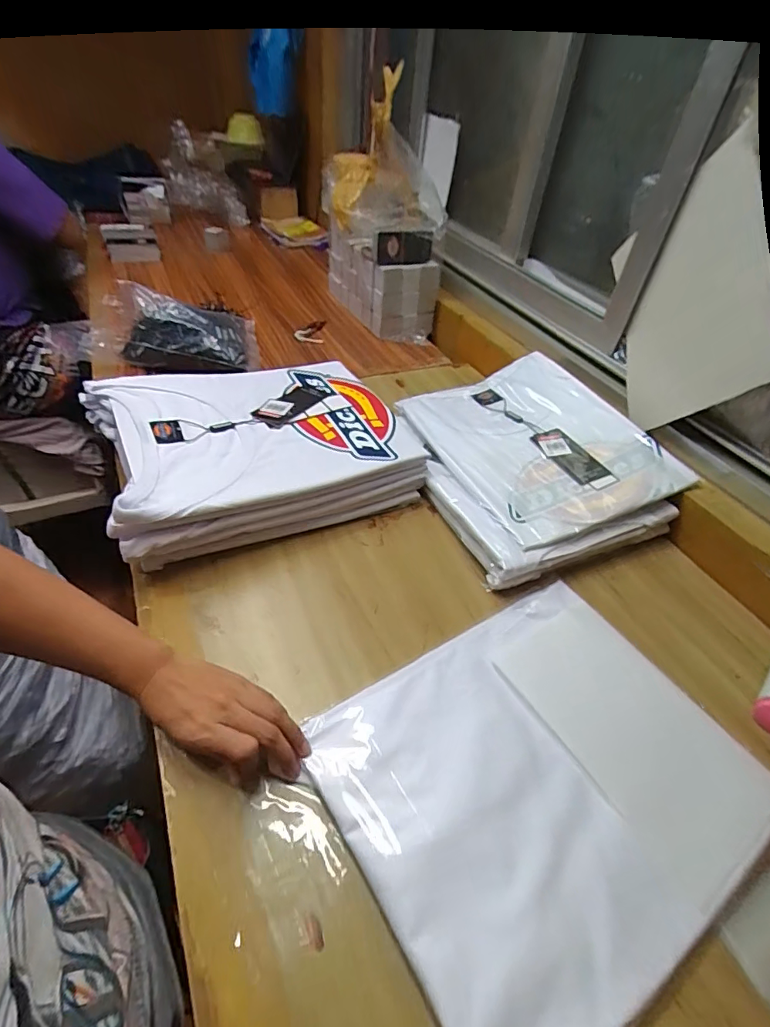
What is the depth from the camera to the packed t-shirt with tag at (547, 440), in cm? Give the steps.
Edge pixels: (398, 405), (696, 482)
True size across the line of sight ≈ 41.7 cm
Apparent size = √((696 - 398)² + (482 - 405)²) = 308 px
Focal length ≈ 480 px
Distance from the camera = focal length · true size / apparent size = 480 · 41.7 / 308 = 65.0 cm
